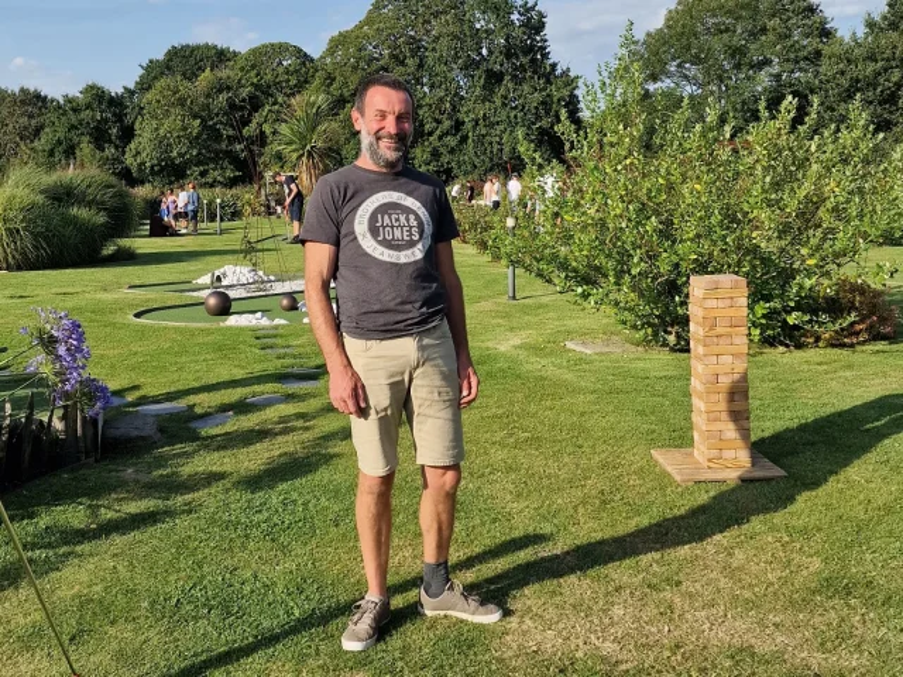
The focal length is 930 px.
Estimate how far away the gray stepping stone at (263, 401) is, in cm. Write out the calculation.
Edge pixels: (246, 401), (285, 399)
Physical span ≈ 31.6 cm
Span in pixels = √((285 - 246)² + (401 - 399)²) = 39 px
Depth = focal length × physical span / span in pixels = 930 × 31.6 / 39 = 753.5 cm
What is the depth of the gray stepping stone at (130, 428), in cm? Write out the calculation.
Edge pixels: (102, 427), (157, 425)
Physical span ≈ 36.5 cm
Span in pixels = √((157 - 102)² + (427 - 425)²) = 55 px
Depth = focal length × physical span / span in pixels = 930 × 36.5 / 55 = 617.2 cm
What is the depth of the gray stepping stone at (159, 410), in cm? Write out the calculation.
Edge pixels: (137, 410), (187, 406)
Physical span ≈ 39.1 cm
Span in pixels = √((187 - 137)² + (410 - 406)²) = 50 px
Depth = focal length × physical span / span in pixels = 930 × 39.1 / 50 = 727.3 cm
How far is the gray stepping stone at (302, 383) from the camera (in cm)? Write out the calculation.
Edge pixels: (280, 382), (319, 382)
Physical span ≈ 33.7 cm
Span in pixels = 319 - 280 = 39 px
Depth = focal length × physical span / span in pixels = 930 × 33.7 / 39 = 803.6 cm
